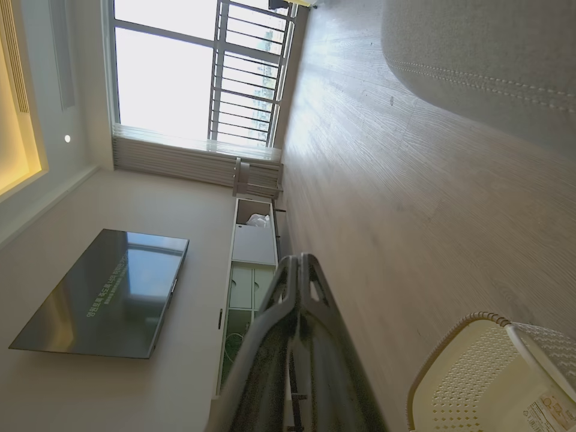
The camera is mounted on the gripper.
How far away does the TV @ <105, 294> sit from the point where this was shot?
200.4 cm

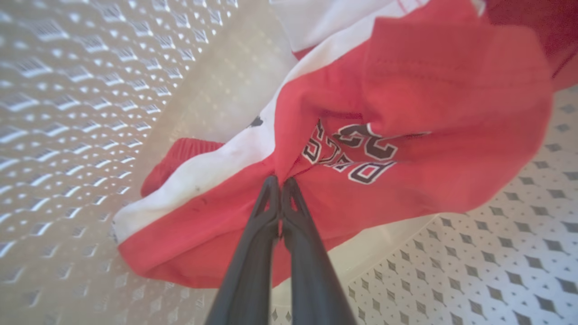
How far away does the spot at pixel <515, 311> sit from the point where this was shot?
10.6 cm

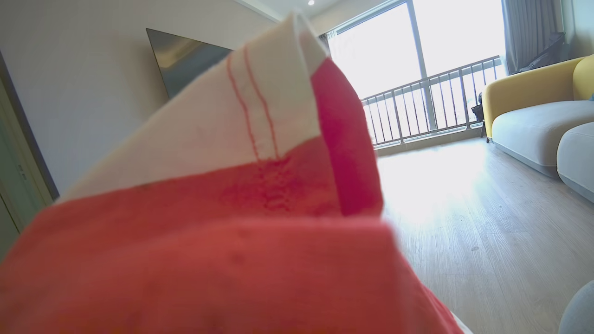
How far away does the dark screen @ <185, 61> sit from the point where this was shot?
174.7 cm

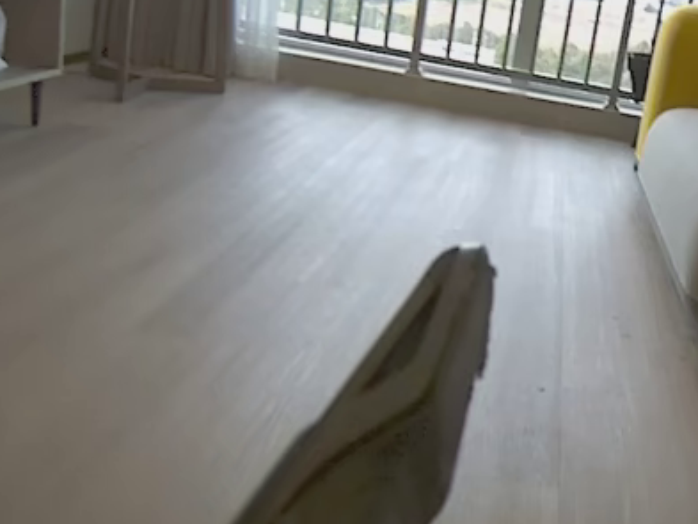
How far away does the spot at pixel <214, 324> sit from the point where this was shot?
174.0 cm

